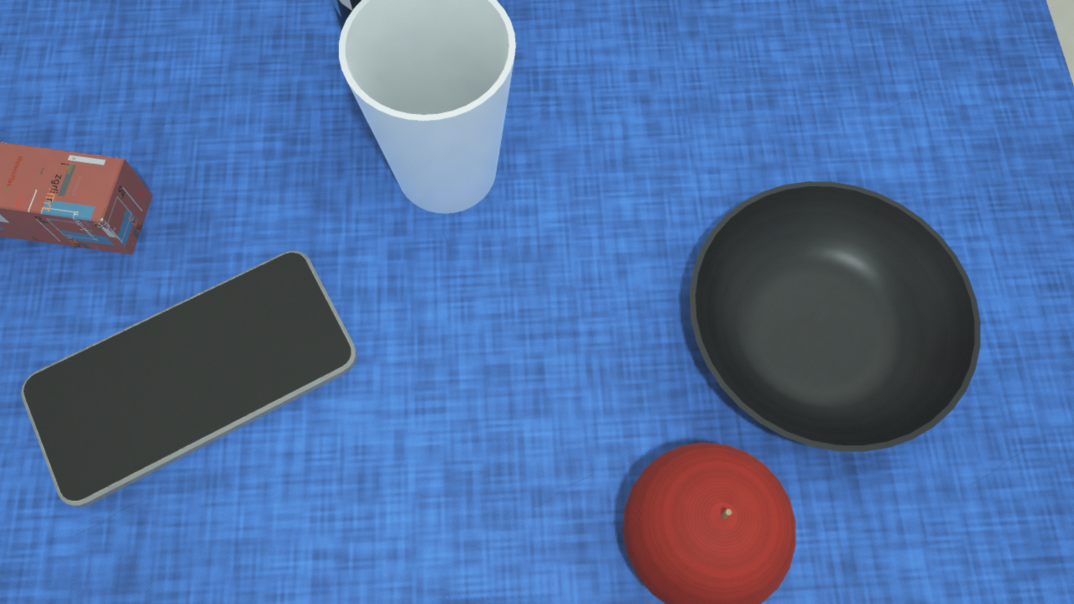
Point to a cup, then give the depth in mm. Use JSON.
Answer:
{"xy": [433, 79], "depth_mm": 508}

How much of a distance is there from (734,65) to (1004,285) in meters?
0.201

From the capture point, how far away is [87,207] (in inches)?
18.91

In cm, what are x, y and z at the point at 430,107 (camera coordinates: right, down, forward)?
(-6.1, -11.0, 52.7)

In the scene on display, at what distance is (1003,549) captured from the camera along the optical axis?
0.462 meters

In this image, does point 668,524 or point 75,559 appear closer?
point 668,524

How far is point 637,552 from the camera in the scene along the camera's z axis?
0.412 m

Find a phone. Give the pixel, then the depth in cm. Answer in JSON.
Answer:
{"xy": [185, 377], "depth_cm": 48.2}

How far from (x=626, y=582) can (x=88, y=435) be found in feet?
0.918

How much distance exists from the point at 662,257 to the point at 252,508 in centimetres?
25.5

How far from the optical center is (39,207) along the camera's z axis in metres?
0.480

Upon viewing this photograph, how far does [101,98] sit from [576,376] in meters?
0.329

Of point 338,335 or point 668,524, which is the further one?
point 338,335

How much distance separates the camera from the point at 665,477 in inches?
16.20

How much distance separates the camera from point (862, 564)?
0.459m

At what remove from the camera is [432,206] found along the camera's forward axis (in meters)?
0.520

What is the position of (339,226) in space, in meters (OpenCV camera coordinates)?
(-0.112, -0.043, 0.524)

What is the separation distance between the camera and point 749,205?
1.626 ft
